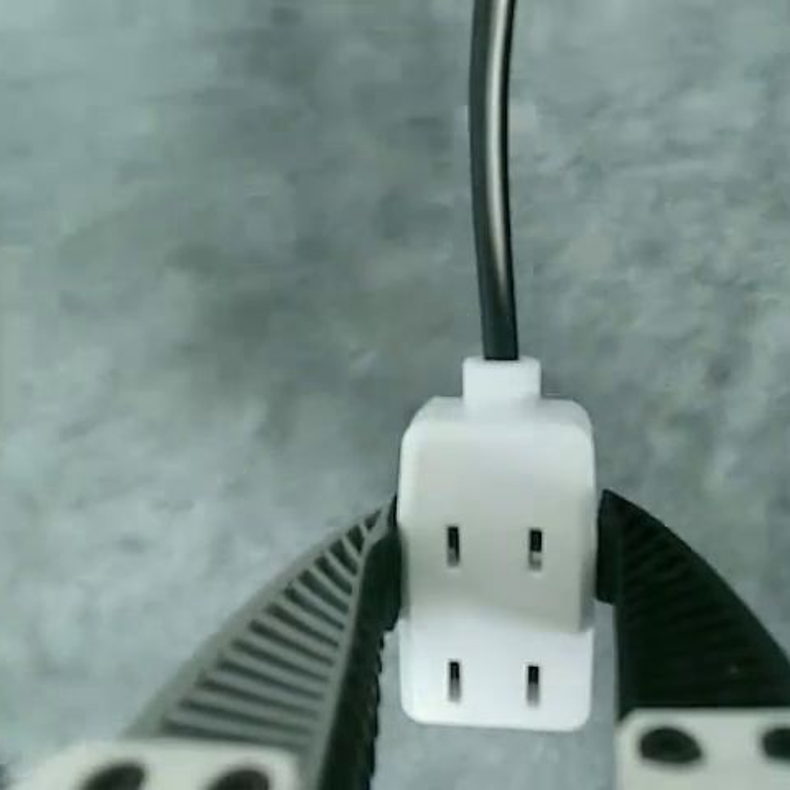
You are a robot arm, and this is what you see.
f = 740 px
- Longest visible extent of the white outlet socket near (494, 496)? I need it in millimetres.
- 59 millimetres.
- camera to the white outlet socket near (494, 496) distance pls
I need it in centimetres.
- 11 centimetres.
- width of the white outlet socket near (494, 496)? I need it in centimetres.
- 3 centimetres.
